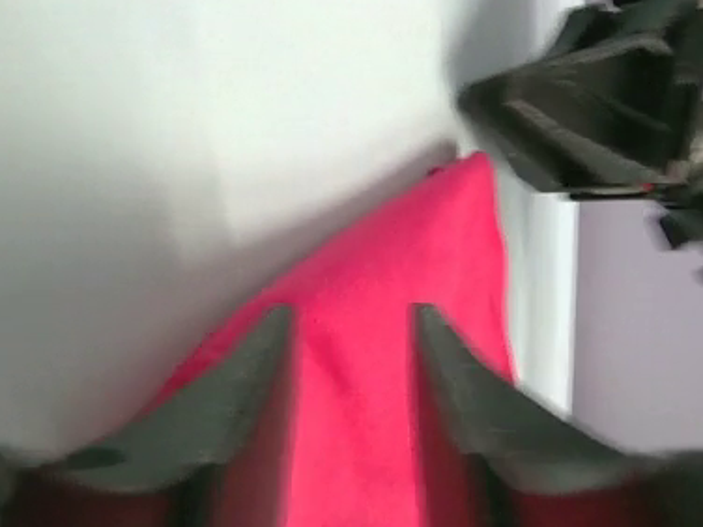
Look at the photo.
Input: Is the spot at (614,4) farther from the camera than the spot at (66,109)? Answer yes or no.
Output: Yes.
Input: What's the range from the camera to the spot at (148,51), in centimeters?
Output: It's 13.5 centimeters away.
Input: What's the camera depth reading for the spot at (103,148), in centimeters?
Output: Roughly 12.8 centimeters from the viewpoint.
